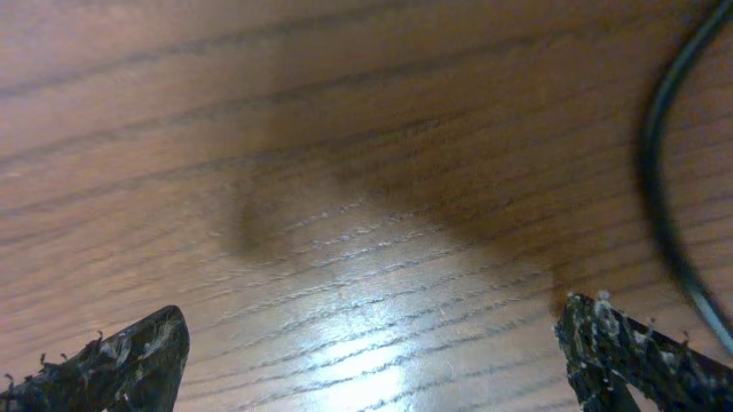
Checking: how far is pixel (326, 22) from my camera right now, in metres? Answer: Around 0.10 metres.
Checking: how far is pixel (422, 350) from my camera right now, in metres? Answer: Around 0.11 metres.
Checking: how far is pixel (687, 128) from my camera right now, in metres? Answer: Around 0.09 metres.
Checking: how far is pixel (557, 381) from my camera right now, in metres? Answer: Around 0.11 metres.
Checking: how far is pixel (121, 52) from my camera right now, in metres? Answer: Around 0.11 metres.
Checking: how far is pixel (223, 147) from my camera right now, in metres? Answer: Around 0.11 metres.
